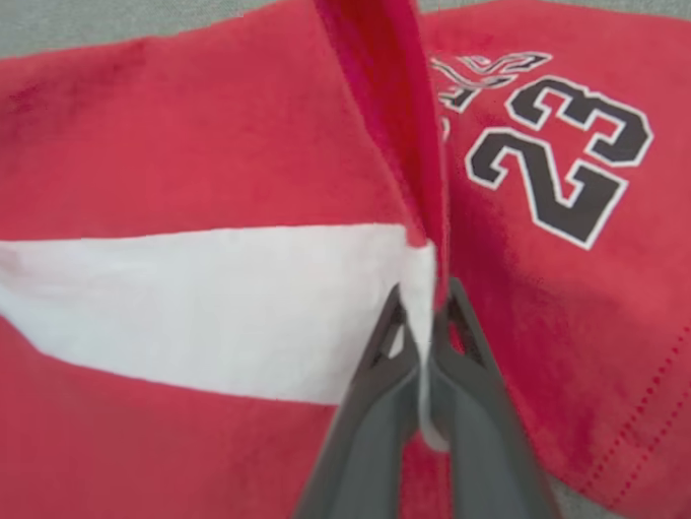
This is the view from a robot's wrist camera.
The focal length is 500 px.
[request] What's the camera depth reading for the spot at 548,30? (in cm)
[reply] about 12.5 cm
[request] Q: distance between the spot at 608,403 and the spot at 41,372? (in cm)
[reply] about 14.4 cm
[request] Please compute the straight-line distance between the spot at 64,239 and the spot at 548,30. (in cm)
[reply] about 14.4 cm
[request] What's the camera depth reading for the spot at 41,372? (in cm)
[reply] about 14.6 cm
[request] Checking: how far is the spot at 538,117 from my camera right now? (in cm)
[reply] about 10.7 cm
